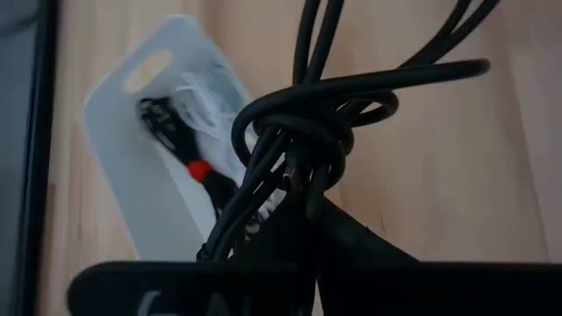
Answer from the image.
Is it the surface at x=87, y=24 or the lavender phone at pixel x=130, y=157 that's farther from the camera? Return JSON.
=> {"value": null}
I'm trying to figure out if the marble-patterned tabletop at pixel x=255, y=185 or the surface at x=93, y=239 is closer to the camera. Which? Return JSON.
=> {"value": null}
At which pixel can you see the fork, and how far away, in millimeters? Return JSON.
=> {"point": null, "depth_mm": null}
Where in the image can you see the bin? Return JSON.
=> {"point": [154, 206]}
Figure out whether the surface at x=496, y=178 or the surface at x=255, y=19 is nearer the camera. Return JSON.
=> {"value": "surface at x=496, y=178"}
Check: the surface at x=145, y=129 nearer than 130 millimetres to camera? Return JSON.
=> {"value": false}
